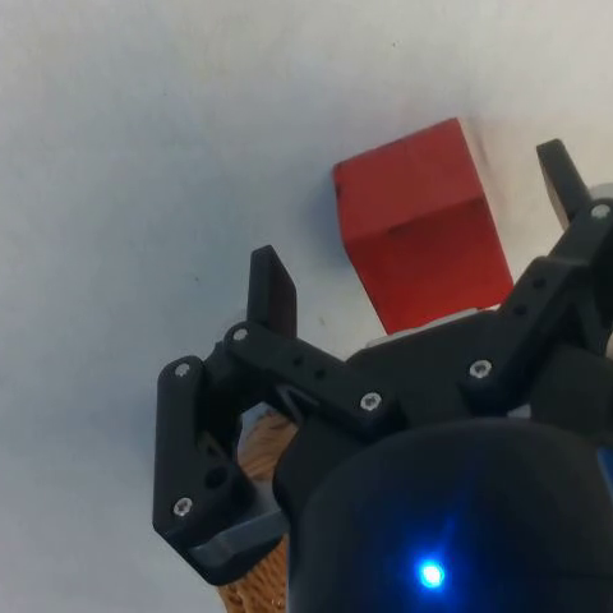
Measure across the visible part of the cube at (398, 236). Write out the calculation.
Real size ≈ 4.7 cm
Edge pixels: (346, 254), (488, 206)
Size in pixels = sqrt((488 - 346)^2 + (254 - 206)^2) = 150 px
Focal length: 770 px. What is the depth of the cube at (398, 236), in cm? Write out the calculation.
Distance from the camera = focal length * real size / size in pixels = 770 * 4.7 / 150 = 24.1 cm
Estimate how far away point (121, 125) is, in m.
0.276
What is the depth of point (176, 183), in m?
0.293
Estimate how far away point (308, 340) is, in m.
0.351
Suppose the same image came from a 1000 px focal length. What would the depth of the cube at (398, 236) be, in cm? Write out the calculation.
Distance from the camera = focal length * real size / size in pixels = 1000 * 4.7 / 150 = 31.3 cm
